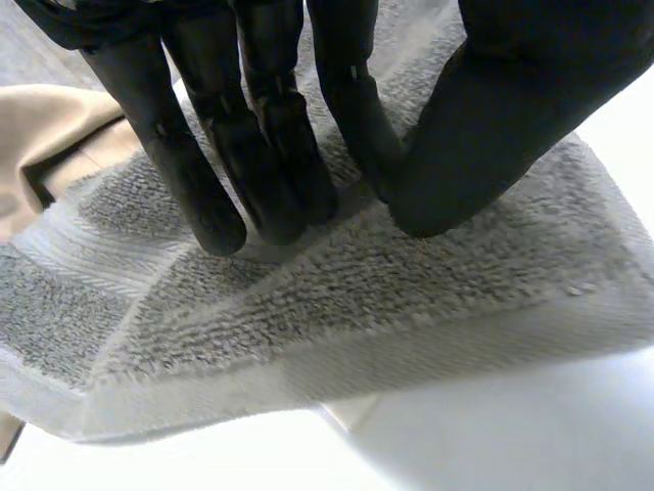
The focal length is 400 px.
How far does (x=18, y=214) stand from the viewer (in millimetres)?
292

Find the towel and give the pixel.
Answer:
(409,297)

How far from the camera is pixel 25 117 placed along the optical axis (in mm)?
271

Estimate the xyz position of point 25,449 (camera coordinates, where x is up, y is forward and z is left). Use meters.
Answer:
(-0.092, 0.183, 0.139)

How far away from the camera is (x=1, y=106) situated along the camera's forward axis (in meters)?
0.270

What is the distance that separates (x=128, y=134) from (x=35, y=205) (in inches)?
3.26

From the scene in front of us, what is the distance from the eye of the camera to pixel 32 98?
267mm

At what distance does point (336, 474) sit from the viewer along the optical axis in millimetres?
117

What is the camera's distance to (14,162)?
0.946 ft

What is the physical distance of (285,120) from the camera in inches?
5.13

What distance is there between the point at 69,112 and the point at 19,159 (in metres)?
0.061

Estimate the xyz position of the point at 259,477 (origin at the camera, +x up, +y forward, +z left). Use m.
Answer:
(-0.072, 0.126, 0.022)

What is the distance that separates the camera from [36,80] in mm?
568
